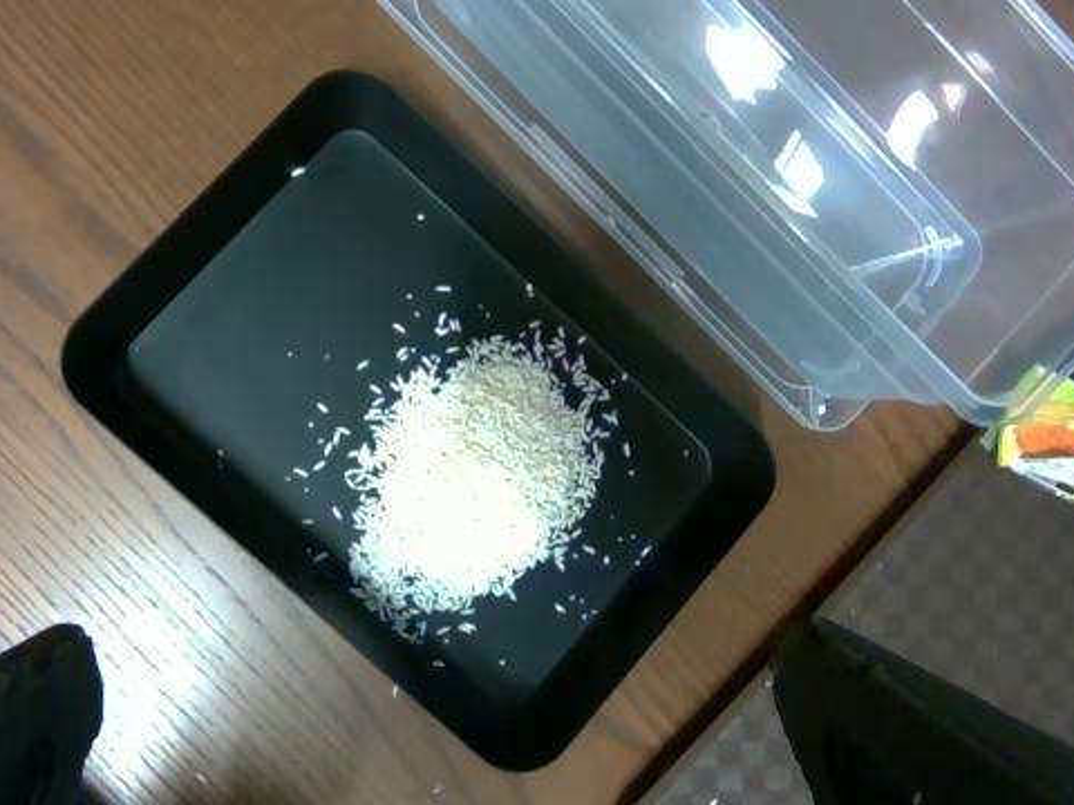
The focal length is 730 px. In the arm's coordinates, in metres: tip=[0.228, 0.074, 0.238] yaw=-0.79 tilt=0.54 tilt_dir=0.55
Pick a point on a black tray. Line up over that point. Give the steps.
Black tray: at (350, 220)
Spot straight below the gripper: (360, 509)
Gap right in the image ≈ -0.007 m
Gap up in the image ≈ 0.138 m
Image right, in the arm's axes = (cos(yaw), sin(yaw)) = (cos(-0.79), sin(-0.79)) = (0.704, -0.710)
Image up, in the arm's axes = (-sin(yaw), cos(yaw)) = (0.710, 0.704)
Move = gap right × image right + gap up × image up = -0.007 × (0.704, -0.710) + 0.138 × (0.710, 0.704) = (0.093, 0.102) m
Target = tip + move = (0.228, 0.074) + (0.093, 0.102) = (0.321, 0.176) m
Length of the move = √(0.093² + 0.102²) = 0.138 m
Lined up before moving (within 0.02 m)? 0.138 ≥ 0.02, so no
